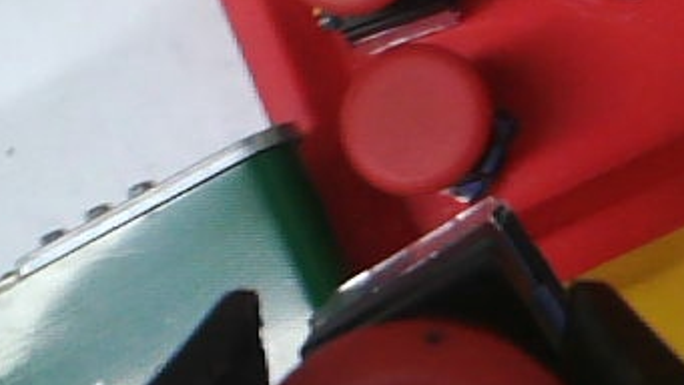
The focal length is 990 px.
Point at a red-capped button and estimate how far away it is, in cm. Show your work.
Pixel: (420, 107)
Endpoints: (342, 120), (490, 120)
Apparent size = 490 - 342 = 148 px
Real size ≈ 3.7 cm
Distance = focal length * real size / apparent size = 990 * 3.7 / 148 = 24.8 cm
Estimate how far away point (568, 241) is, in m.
0.279
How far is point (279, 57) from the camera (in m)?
0.301
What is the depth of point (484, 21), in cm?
32.1
